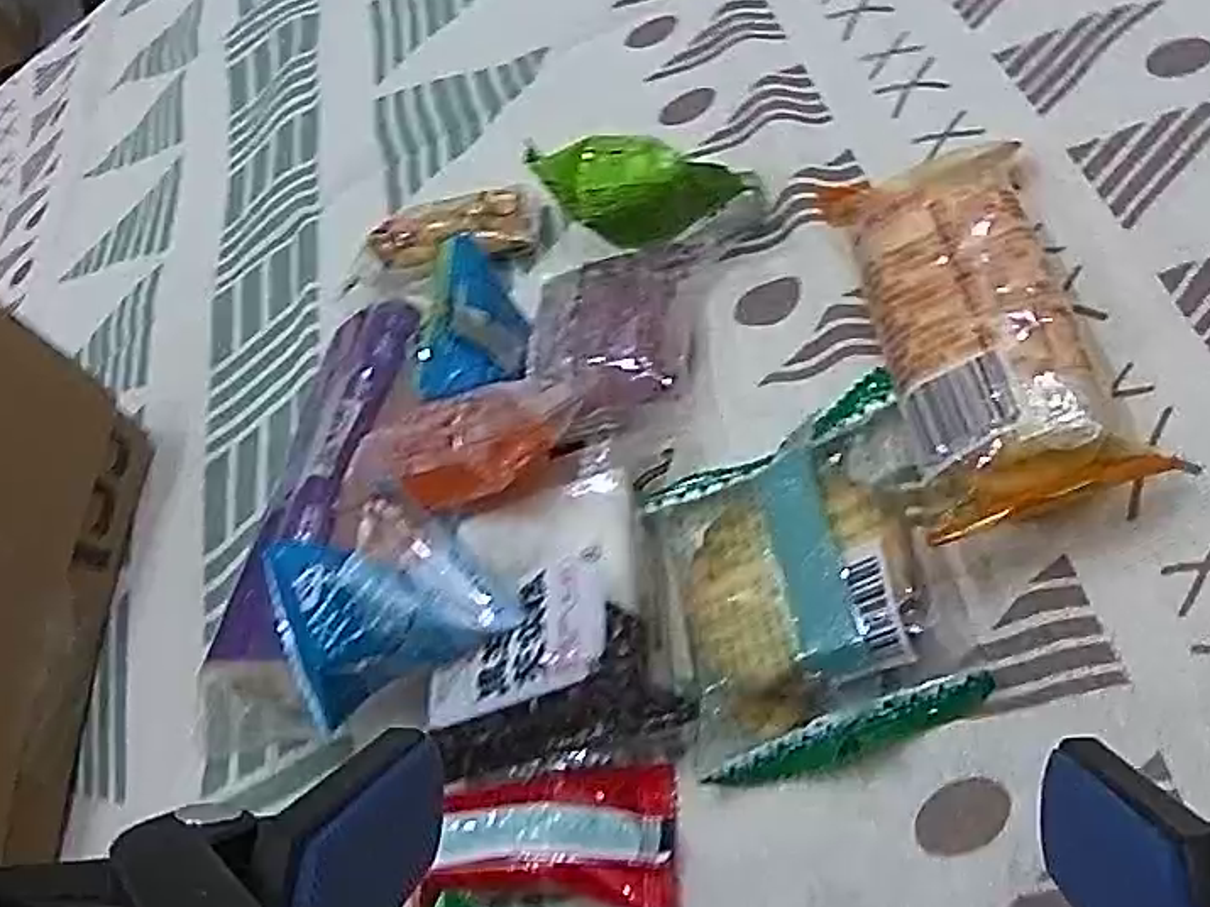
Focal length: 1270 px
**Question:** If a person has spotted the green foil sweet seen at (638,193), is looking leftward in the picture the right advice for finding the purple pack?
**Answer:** yes

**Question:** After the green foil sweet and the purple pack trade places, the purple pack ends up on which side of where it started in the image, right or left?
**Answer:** right

